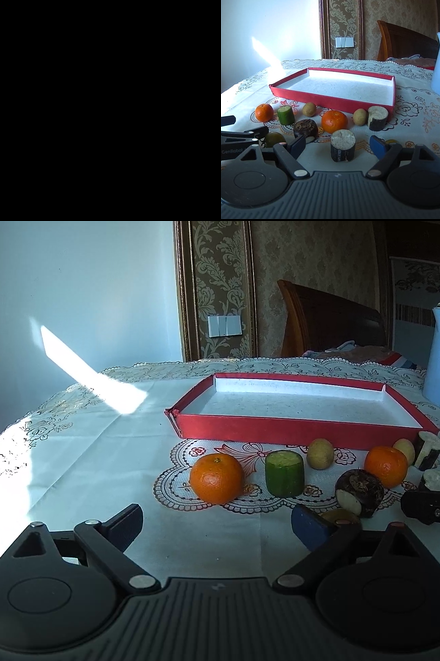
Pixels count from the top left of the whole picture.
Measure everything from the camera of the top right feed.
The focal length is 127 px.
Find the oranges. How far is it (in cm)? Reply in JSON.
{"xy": [334, 121], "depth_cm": 19.5}
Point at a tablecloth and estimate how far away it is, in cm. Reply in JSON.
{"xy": [426, 104], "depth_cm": 27.1}
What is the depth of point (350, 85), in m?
0.371
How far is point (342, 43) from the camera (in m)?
0.972
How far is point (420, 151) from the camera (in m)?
0.070
